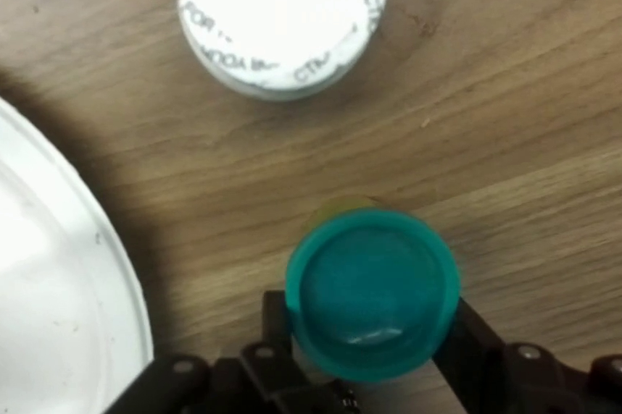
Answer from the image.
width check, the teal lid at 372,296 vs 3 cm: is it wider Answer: Yes.
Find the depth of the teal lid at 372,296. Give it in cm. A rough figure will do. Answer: About 16 cm.
